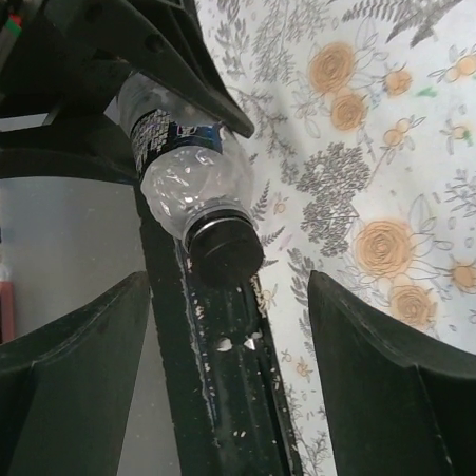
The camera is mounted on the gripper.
Estimate the distance from the camera to the bottle. (in metres) Reply in plain English.
Answer:
0.181 meters or so.
Do you know how wide the small black round plastic cap is in metres? Reply in plain English.
Answer:
About 0.030 meters.
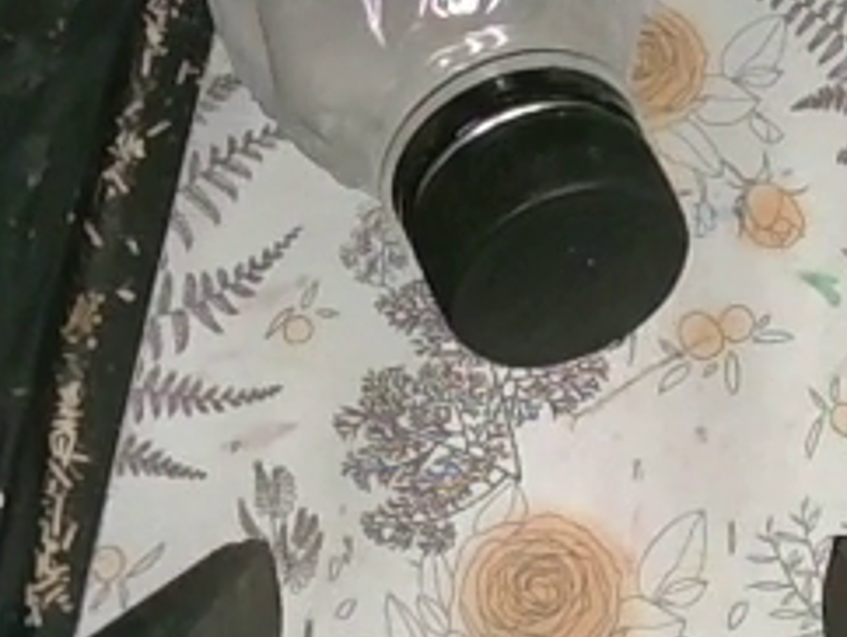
Estimate the distance from the camera to the small black round plastic cap. (in metres) Reply in plain English.
Answer:
0.144 meters or so.
